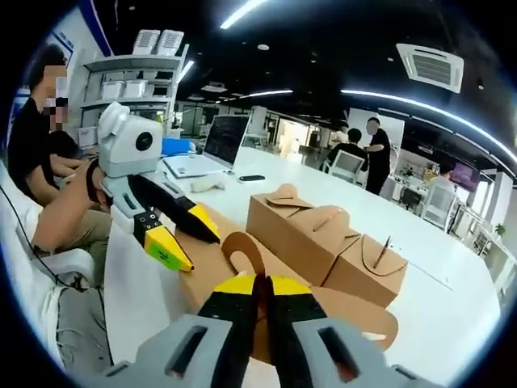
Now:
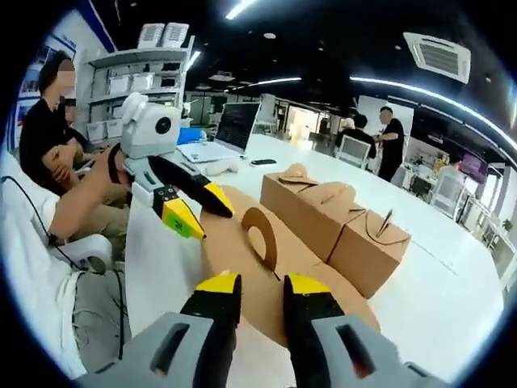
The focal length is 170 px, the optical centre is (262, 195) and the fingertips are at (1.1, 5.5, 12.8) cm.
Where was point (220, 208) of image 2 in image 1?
[205, 234]
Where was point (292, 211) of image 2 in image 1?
[280, 236]
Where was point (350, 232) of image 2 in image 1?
[344, 263]
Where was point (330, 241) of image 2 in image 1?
[323, 271]
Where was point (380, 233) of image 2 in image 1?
[377, 263]
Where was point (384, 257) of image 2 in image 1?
[381, 289]
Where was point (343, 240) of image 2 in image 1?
[337, 271]
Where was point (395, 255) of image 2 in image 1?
[393, 287]
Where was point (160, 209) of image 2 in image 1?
[142, 238]
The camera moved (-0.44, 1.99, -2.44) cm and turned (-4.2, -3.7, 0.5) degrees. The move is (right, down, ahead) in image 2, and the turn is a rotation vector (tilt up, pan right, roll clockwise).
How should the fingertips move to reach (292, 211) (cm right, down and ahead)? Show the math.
Match in image 1: (280, 236)
Lens distortion: too large to triangulate
Estimated depth ≈ 28.9 cm
Right of the camera = (x - centre x) * depth / focal length = (292 - 262) * 28.9 / 170 = 5.1 cm
Down from the camera = (y - centre y) * depth / focal length = (211 - 195) * 28.9 / 170 = 2.7 cm
Offset = (right, down, depth) - fingertips = (5.1, 2.7, 28.9) - (1.1, 5.5, 12.8) = (4.0, -2.8, 16.1) cm
Between the fingers? no
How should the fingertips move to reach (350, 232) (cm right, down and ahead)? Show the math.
Match in image 1: (344, 263)
Lens distortion: too large to triangulate
Estimated depth ≈ 20.2 cm
Right of the camera ≈ 11.7 cm
Down from the camera ≈ 4.9 cm
Offset = (right, down, depth) - fingertips = (11.7, 4.9, 20.2) - (1.1, 5.5, 12.8) = (10.6, -0.6, 7.4) cm
Between the fingers? no
